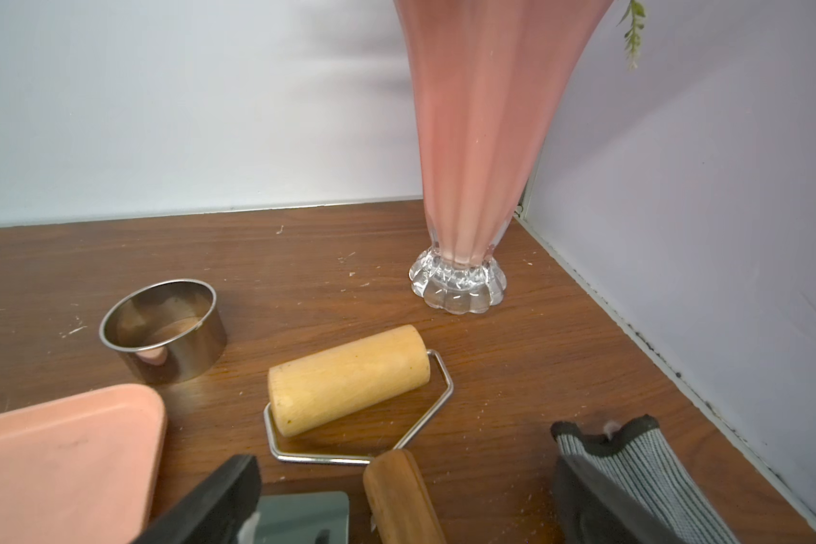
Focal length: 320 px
### How much do the fingers need to go left or right to get in line with the roller near (349, 380)? Answer in inches. Leave out the unit. Use signs: + is left.
1.0

### How much do the fingers need to go left or right to get in line with the vase near (460, 277)? Answer in inches. Leave out the unit. Positive means left.
-2.4

### Does the TCP fall short of the roller near (349, 380) after 5 in along its heading?
No

### How much more must the gripper move forward for its fingers to be level with the vase near (460, 277)? Answer in inches. Leave out the unit.
8.1

